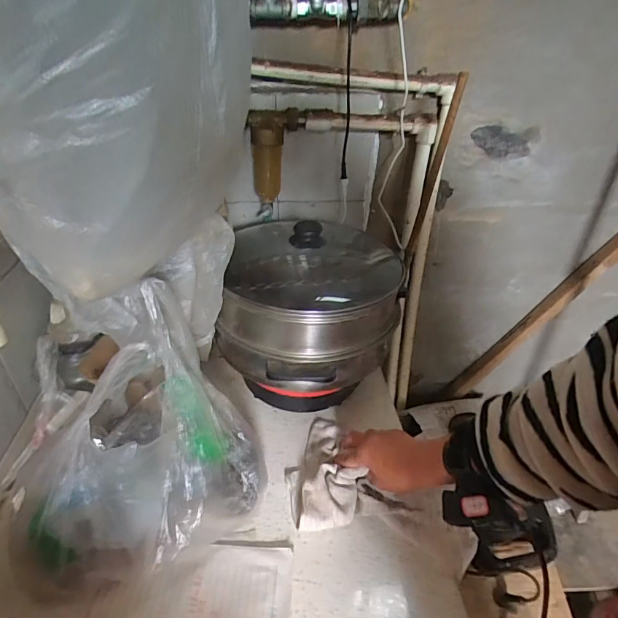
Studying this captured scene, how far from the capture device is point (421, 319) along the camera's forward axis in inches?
40.71

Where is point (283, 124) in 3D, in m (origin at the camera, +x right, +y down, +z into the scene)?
(-0.045, -0.322, 0.744)

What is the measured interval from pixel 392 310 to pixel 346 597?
0.366 metres

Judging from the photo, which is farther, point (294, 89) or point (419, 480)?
point (294, 89)

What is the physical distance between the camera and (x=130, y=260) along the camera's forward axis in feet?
1.194

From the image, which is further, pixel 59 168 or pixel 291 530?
pixel 291 530

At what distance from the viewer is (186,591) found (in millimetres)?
490

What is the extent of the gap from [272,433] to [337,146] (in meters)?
0.527

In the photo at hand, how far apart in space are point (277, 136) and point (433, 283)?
487mm

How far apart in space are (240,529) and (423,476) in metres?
0.247

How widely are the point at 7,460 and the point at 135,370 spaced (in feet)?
1.049

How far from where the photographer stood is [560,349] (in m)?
1.132

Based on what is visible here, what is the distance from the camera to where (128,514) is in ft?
1.529

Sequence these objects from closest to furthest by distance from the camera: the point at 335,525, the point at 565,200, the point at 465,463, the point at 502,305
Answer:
the point at 465,463
the point at 335,525
the point at 565,200
the point at 502,305

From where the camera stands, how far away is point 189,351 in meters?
0.529

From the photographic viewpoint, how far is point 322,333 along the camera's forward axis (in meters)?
0.567

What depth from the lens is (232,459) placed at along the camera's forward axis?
53.8 centimetres

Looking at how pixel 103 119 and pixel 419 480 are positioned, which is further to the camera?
pixel 419 480

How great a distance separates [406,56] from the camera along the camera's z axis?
67.0 centimetres

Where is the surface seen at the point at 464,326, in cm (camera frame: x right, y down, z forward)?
(38.8, 4.3, 105.9)

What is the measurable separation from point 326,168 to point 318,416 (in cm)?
46.7

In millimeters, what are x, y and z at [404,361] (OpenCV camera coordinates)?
(243, 135, 1086)

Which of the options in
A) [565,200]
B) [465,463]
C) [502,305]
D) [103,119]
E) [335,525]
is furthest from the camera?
[502,305]
